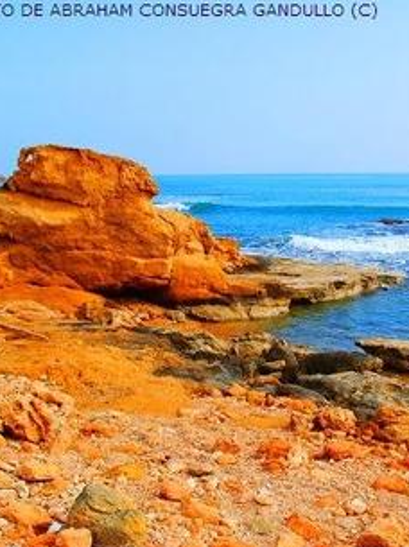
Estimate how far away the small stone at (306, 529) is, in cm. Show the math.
Opposite edges: (287, 517), (320, 538)
Actual size ≈ 31.6 cm
Apparent size = √((320 - 287)² + (538 - 517)²) = 39 px
Focal length ≈ 800 px
Distance from the camera = focal length · actual size / apparent size = 800 · 31.6 / 39 = 648.2 cm
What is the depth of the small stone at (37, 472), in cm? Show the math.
Opposite edges: (16, 470), (58, 470)
Actual size ≈ 35.0 cm
Apparent size = 58 - 16 = 42 px
Distance from the camera = focal length · actual size / apparent size = 800 · 35.0 / 42 = 666.7 cm
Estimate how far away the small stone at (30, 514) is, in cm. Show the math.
Opposite edges: (3, 510), (52, 520)
Actual size ≈ 36.4 cm
Apparent size = √((52 - 3)² + (520 - 510)²) = 50 px
Distance from the camera = focal length · actual size / apparent size = 800 · 36.4 / 50 = 582.4 cm
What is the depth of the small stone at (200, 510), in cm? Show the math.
Opposite edges: (181, 508), (220, 519)
Actual size ≈ 32.2 cm
Apparent size = √((220 - 181)² + (519 - 508)²) = 41 px
Distance from the camera = focal length · actual size / apparent size = 800 · 32.2 / 41 = 628.3 cm
